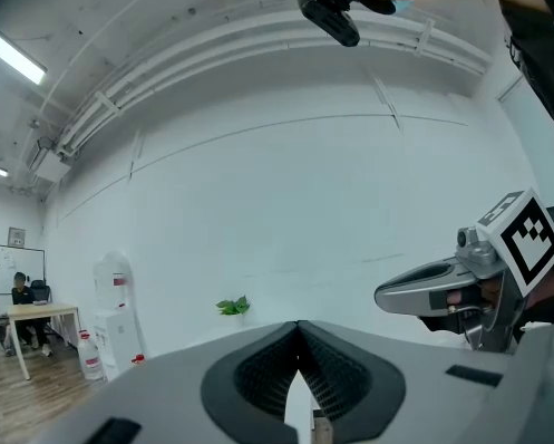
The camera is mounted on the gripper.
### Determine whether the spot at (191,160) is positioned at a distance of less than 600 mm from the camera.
No.

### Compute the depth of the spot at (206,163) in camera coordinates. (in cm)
~118.6 cm.

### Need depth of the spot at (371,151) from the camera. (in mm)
~1008 mm.

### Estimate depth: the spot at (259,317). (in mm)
~900 mm.

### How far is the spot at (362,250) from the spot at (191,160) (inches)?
~53.6 in.

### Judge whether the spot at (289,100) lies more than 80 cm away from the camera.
Yes.

